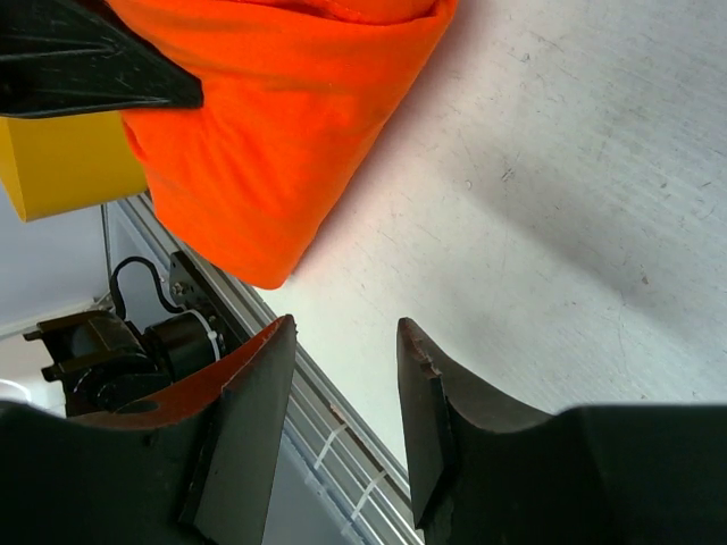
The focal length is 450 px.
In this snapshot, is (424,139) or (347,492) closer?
(424,139)

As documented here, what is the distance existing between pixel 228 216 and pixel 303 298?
0.366ft

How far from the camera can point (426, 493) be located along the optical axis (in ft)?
0.279

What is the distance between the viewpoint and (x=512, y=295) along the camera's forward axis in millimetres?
204

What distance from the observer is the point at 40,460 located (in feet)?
0.126

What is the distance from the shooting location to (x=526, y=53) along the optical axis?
0.556ft

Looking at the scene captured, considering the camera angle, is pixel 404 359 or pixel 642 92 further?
pixel 642 92

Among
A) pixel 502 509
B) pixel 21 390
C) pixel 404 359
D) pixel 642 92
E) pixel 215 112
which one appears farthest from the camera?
pixel 21 390

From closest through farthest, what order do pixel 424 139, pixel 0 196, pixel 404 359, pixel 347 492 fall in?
pixel 404 359 < pixel 424 139 < pixel 347 492 < pixel 0 196

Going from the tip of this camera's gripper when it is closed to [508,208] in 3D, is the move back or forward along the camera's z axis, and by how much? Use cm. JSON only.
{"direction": "forward", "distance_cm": 4.4}

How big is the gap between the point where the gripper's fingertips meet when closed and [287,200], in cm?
8.1

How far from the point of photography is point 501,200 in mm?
194

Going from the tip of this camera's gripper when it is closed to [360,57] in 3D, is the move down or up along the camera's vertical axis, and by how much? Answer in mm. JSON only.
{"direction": "up", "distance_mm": 87}

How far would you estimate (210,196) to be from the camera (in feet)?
0.733

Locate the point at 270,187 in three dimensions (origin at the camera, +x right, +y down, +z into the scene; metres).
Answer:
(-0.042, -0.041, 0.201)

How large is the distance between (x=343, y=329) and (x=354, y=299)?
29 mm

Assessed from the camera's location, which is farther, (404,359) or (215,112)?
(215,112)

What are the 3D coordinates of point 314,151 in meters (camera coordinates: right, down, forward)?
(-0.020, -0.051, 0.178)

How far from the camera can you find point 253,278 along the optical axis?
27.3 centimetres

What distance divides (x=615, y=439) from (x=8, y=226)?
2.329 ft

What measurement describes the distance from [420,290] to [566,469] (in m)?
0.209

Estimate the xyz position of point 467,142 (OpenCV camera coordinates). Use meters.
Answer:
(0.046, -0.061, 0.198)

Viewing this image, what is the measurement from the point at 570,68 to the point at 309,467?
0.364m

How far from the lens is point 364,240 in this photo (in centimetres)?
26.4

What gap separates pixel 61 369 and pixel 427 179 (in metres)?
0.293

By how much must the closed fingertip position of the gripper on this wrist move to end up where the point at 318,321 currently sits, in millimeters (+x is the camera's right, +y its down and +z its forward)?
(-26, 14, 173)

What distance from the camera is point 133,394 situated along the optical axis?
0.357 metres
